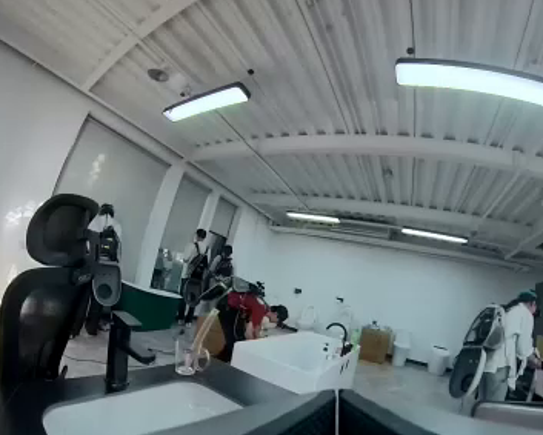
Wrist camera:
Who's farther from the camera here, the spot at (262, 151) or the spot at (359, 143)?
the spot at (262, 151)
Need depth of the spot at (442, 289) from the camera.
360 centimeters
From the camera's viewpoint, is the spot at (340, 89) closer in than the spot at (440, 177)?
yes
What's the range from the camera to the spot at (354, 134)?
257 centimeters
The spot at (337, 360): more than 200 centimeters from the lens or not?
no
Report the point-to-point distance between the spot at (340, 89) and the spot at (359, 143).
65 centimeters
